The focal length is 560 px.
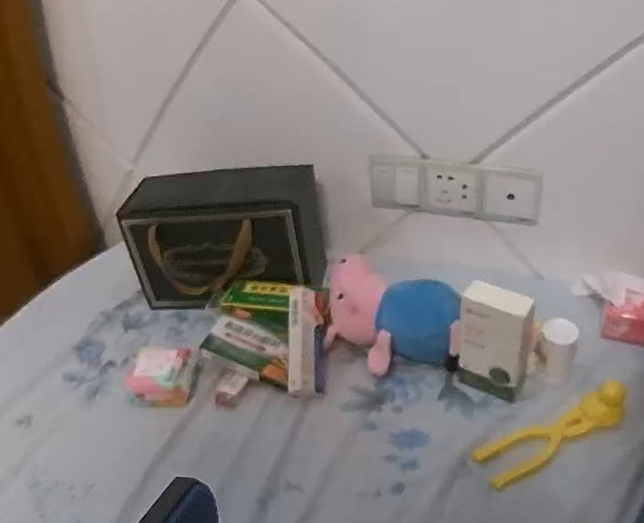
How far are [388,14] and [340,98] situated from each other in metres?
0.145

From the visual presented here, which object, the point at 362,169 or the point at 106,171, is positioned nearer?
the point at 362,169

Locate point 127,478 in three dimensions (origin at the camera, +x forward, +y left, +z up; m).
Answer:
(0.618, 0.248, -0.251)

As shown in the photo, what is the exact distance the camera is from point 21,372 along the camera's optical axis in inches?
31.82

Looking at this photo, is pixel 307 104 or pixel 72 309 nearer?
pixel 307 104

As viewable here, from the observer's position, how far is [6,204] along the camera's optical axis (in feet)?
3.338

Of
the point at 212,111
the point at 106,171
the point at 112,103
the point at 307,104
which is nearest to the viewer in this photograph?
the point at 307,104

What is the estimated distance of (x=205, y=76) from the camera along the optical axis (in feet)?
2.807

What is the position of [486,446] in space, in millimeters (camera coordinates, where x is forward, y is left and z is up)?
(582, -180, -207)

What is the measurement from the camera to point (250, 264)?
792 millimetres

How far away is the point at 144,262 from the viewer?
0.817m

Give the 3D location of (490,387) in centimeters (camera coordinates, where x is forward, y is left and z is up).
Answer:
(63.6, -19.9, -15.1)

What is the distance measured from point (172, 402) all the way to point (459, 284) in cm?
45.0

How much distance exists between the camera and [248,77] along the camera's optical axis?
0.826 m

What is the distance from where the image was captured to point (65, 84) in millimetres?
977

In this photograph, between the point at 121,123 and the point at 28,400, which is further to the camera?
the point at 121,123

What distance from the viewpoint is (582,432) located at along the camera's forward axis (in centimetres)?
56.1

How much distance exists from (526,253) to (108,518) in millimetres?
682

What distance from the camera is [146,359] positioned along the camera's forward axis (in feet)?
2.431

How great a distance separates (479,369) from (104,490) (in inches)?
18.92

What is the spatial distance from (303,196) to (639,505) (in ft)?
1.847

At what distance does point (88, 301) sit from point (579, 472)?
817 millimetres

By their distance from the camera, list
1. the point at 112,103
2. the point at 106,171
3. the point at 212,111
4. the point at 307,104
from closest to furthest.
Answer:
the point at 307,104 < the point at 212,111 < the point at 112,103 < the point at 106,171
